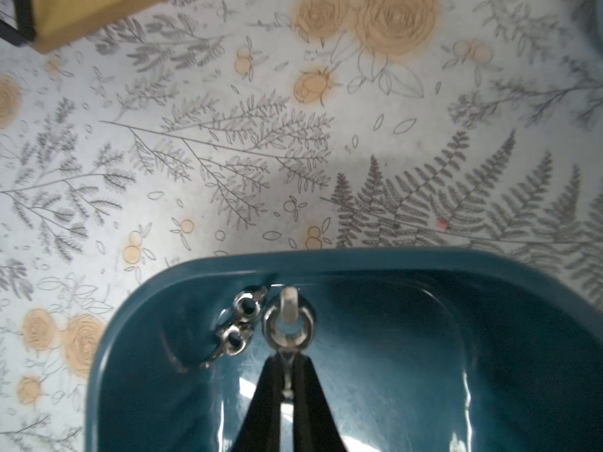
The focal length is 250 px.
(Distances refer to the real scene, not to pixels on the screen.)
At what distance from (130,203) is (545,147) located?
0.763 ft

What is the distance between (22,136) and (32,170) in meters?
0.026

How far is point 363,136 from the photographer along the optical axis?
0.141 meters

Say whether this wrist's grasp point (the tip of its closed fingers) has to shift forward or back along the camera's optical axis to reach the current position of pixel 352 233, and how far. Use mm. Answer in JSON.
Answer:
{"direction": "forward", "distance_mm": 45}

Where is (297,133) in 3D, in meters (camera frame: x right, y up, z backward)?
(-0.003, 0.050, -0.146)

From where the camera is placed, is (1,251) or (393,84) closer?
(393,84)

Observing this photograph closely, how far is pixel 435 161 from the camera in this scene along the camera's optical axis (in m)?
0.136

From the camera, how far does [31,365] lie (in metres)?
0.164

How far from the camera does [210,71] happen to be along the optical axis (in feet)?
0.510

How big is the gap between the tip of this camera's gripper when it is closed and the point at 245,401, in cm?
6.6

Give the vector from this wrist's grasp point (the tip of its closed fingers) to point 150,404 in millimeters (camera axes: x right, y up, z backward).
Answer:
(-60, -21, -10)

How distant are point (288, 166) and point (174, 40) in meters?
0.110

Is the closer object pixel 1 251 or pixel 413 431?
pixel 413 431

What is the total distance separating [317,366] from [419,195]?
0.099m

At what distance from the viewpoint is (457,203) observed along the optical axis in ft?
0.440

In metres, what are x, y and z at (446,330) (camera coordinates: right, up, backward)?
(0.070, -0.048, -0.128)

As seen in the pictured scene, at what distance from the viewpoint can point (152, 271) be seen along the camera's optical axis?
0.509 feet

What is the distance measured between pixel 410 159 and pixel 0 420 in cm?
31.4

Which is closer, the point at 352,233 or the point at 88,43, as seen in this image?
the point at 352,233

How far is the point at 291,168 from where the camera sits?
14.6cm

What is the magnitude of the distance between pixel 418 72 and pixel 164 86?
15.2 centimetres

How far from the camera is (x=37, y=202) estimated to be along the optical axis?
0.169 m

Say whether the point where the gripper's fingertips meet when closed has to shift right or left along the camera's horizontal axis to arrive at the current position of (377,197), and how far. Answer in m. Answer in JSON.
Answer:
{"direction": "right", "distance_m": 0.045}

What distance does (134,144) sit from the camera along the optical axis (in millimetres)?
160

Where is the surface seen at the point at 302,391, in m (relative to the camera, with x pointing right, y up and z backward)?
(0.000, -0.046, -0.075)
